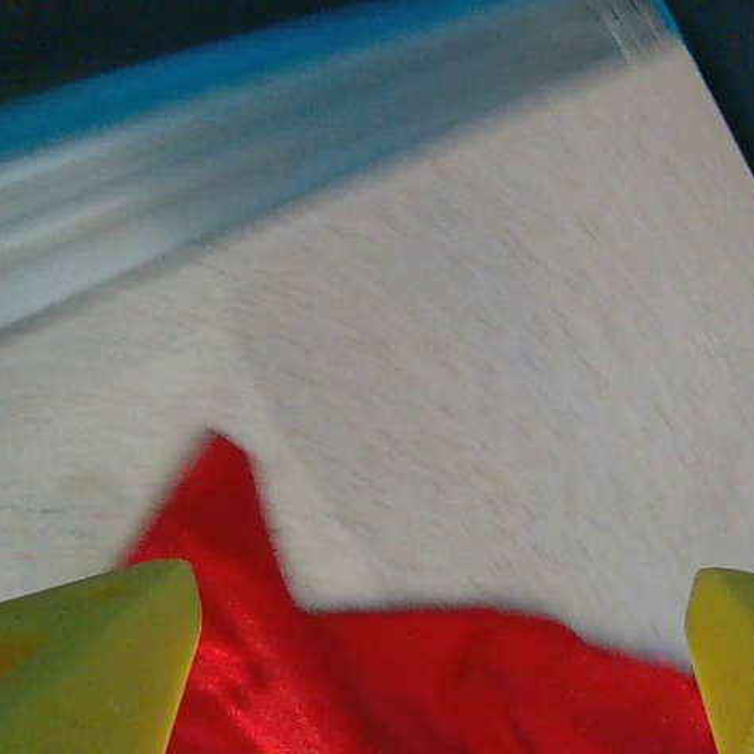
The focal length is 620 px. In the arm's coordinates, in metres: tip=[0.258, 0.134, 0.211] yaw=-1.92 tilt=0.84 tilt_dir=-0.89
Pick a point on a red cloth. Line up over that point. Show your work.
Red cloth: at (289, 678)
Spot straight below the gripper: (208, 539)
Gap right in the image ≈ 0.035 m
Gap up in the image ≈ -0.056 m
Image right, in the arm's axes = (cos(yaw), sin(yaw)) = (cos(-1.92), sin(-1.92)) = (-0.342, -0.940)
Image up, in the arm's axes = (-sin(yaw), cos(yaw)) = (0.940, -0.342)
Move = gap right × image right + gap up × image up = 0.035 × (-0.342, -0.940) + (-0.056) × (0.940, -0.342) = (-0.065, -0.014) m
Goal = tip + move = (0.258, 0.134) + (-0.065, -0.014) = (0.193, 0.120) m
Length of the move = √((-0.065)² + (-0.014)²) = 0.066 m
Lined up before moving (within 0.02 m)? 0.066 ≥ 0.02, so no
